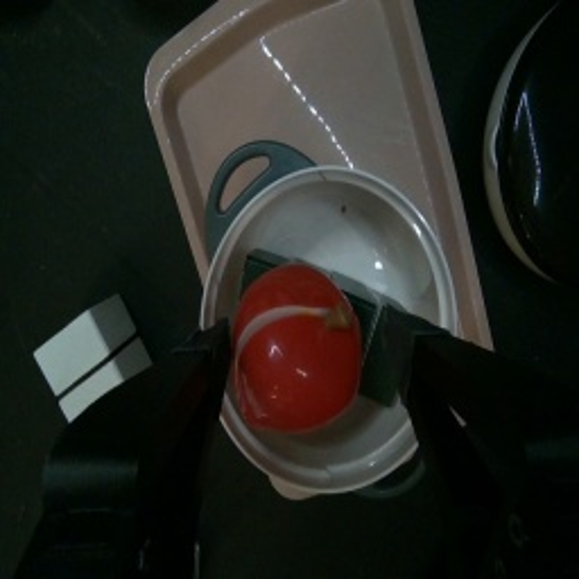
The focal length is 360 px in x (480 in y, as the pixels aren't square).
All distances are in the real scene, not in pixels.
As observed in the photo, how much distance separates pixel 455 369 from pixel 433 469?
3.1 cm

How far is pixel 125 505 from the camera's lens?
70 mm

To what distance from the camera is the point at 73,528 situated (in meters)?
0.069

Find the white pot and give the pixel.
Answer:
(383, 249)

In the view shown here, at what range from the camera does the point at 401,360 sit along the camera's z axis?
0.433 feet

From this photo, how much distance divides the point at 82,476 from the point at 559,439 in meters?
0.096

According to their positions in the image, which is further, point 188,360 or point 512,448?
point 188,360

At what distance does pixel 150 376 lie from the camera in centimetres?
9.8

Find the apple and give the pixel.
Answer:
(295, 347)

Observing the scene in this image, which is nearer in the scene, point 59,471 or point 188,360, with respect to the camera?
point 59,471

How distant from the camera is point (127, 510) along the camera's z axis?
2.76 inches

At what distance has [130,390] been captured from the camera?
3.62 inches

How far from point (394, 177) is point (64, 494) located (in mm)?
219

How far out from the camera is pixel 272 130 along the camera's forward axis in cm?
23.9

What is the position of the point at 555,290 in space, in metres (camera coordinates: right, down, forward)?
(0.181, 0.000, 0.239)

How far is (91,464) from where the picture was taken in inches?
2.78

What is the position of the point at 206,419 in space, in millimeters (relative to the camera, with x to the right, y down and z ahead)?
(-28, 32, 119)

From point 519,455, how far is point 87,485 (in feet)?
0.291

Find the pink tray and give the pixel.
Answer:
(272, 82)
